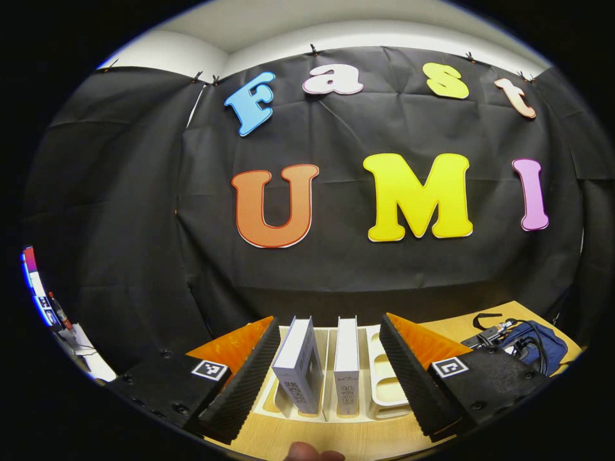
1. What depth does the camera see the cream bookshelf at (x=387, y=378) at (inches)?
8.6 in
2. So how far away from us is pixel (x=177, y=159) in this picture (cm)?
70.3 cm
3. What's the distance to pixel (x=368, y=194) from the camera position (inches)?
22.2 in
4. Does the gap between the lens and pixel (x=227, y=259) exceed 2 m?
Nope
